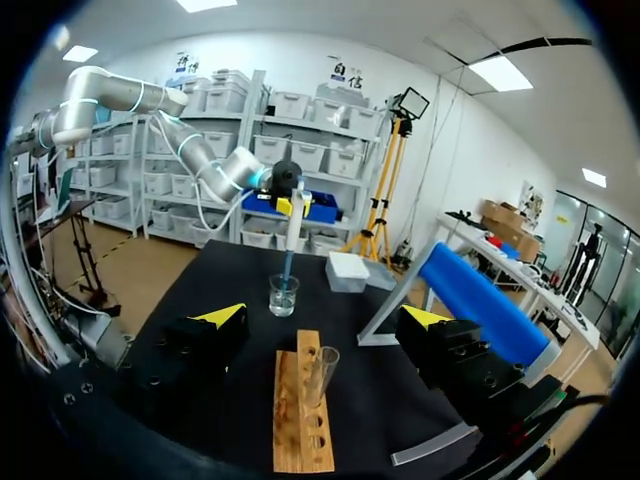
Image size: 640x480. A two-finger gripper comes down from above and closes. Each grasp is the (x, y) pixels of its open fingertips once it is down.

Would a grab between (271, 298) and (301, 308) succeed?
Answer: No

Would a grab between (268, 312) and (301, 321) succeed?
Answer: No

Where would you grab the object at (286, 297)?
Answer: [[263, 295], [301, 302]]

